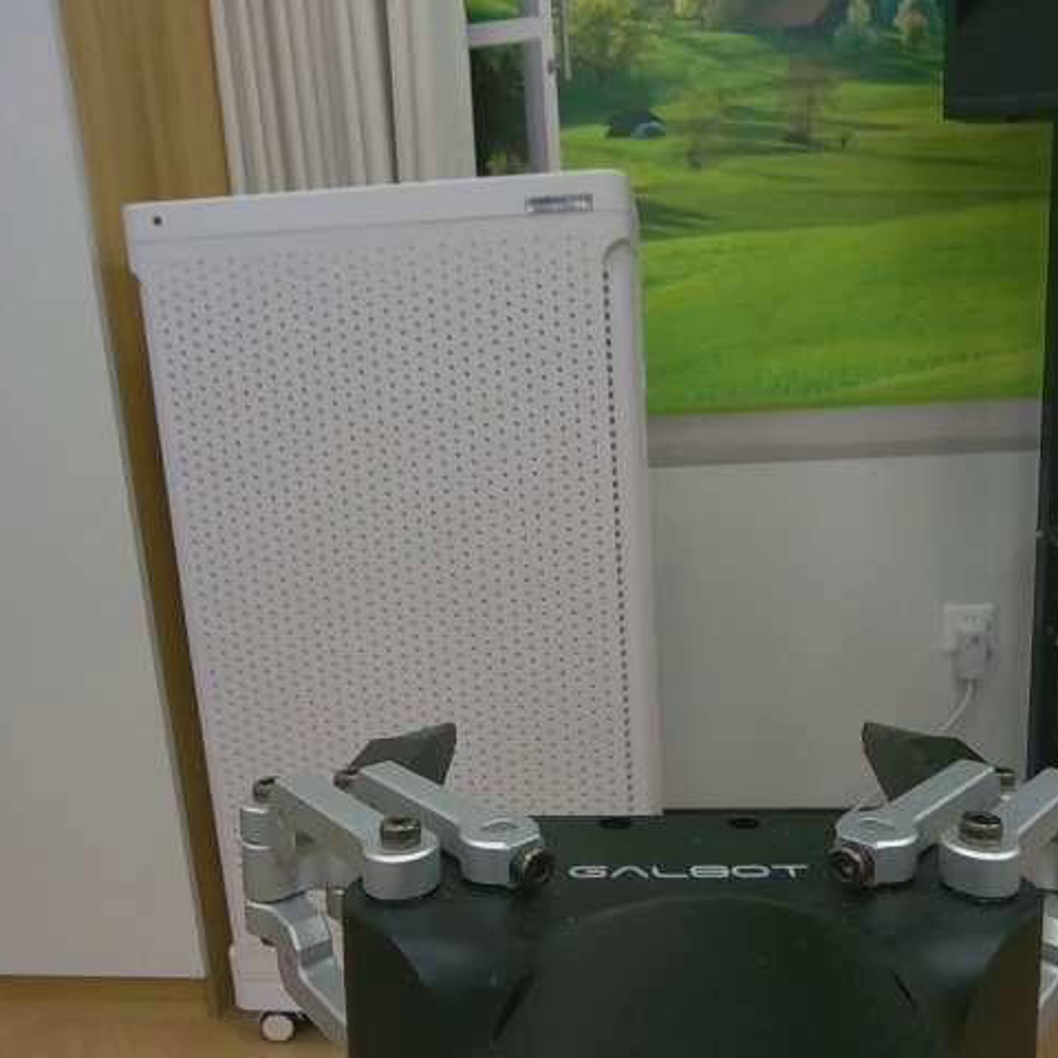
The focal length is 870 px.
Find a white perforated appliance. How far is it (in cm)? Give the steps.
Pixel: (400, 369)
Edges: (186, 611), (646, 544)
Apparent size = √((646 − 186)² + (611 − 544)²) = 465 px
Actual size ≈ 54.9 cm
Depth = focal length × actual size / apparent size = 870 × 54.9 / 465 = 102.7 cm
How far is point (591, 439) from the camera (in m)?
0.945
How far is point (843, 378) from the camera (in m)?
1.410
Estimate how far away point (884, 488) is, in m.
1.441
